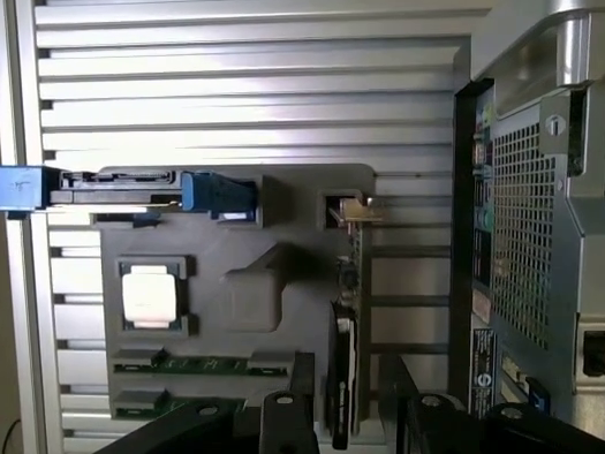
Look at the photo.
Operator: Which one is more in the foreground, the surface at (x=568, y=161) or the surface at (x=45, y=39)?
Robot: That would be the surface at (x=568, y=161).
Operator: Which one is more in the foreground, the surface at (x=497, y=239) or the surface at (x=589, y=319)?
Robot: That would be the surface at (x=589, y=319).
Operator: Which one is more in the foreground, the surface at (x=463, y=205) or the surface at (x=602, y=136)?
Robot: That would be the surface at (x=602, y=136).
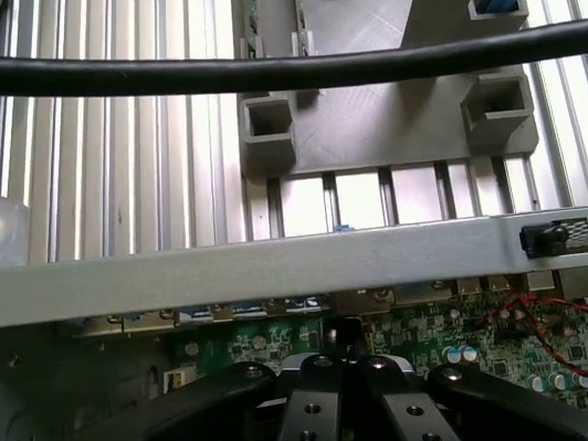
Operator: Which one is more in the foreground, the surface at (x=528, y=65) or the surface at (x=7, y=365)?
Robot: That would be the surface at (x=7, y=365).
Operator: Which one is more in the foreground, the surface at (x=381, y=300) or the surface at (x=311, y=428)?
Robot: That would be the surface at (x=311, y=428).
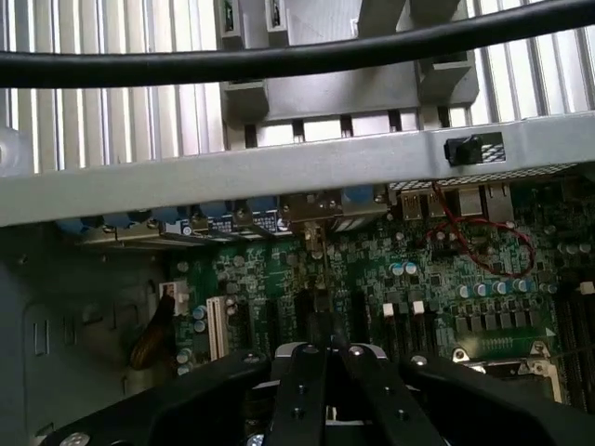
Operator: Which one is more in the foreground, the surface at (x=72, y=270) or the surface at (x=90, y=127)?
Robot: That would be the surface at (x=72, y=270).
Operator: Which one is more in the foreground, the surface at (x=375, y=421) or the surface at (x=493, y=216)?
Robot: That would be the surface at (x=375, y=421).
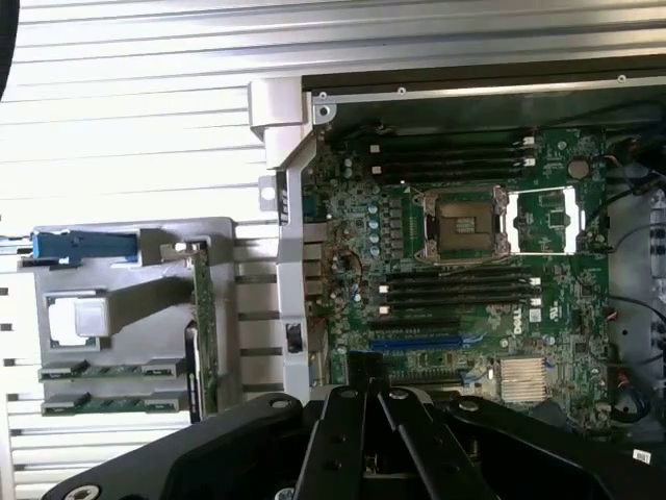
Operator: Which one is more in the foreground, the surface at (x=547, y=440) or the surface at (x=661, y=361)?
Robot: That would be the surface at (x=547, y=440).
